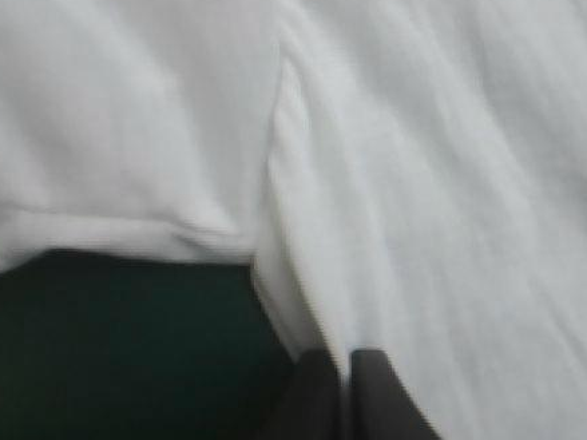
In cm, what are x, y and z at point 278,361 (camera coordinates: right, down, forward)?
(-0.3, 2.7, 12.5)

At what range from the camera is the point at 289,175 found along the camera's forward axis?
4.98 inches

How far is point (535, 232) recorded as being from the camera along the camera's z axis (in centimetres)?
13.4

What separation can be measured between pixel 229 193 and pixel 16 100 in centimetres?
4.0

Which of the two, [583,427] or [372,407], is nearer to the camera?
[372,407]

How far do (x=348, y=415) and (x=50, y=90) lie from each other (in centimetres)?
7.7

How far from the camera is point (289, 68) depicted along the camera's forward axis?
13.0 cm

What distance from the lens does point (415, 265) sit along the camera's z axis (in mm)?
129

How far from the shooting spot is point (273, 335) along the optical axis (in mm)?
125

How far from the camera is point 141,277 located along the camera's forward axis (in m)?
0.123

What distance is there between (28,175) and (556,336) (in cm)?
10.5

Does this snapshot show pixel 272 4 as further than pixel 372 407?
Yes

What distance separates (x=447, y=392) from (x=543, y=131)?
5.7cm

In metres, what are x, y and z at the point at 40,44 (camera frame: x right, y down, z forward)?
(-0.045, -0.031, 0.123)

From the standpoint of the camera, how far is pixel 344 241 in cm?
12.7

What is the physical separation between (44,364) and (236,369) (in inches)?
1.30

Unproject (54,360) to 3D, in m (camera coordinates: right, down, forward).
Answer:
(-0.042, 0.025, 0.121)

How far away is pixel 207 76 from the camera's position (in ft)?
0.418

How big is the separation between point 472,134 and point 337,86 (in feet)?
0.096

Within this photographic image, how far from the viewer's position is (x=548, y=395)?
0.425 feet
